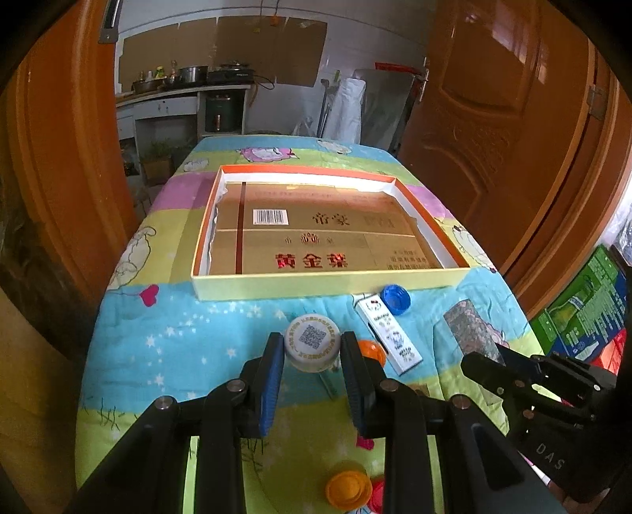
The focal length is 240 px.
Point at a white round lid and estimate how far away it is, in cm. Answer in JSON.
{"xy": [312, 338], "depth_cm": 11.8}
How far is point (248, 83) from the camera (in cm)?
115.5
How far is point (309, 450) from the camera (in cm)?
13.5
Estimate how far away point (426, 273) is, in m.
0.233
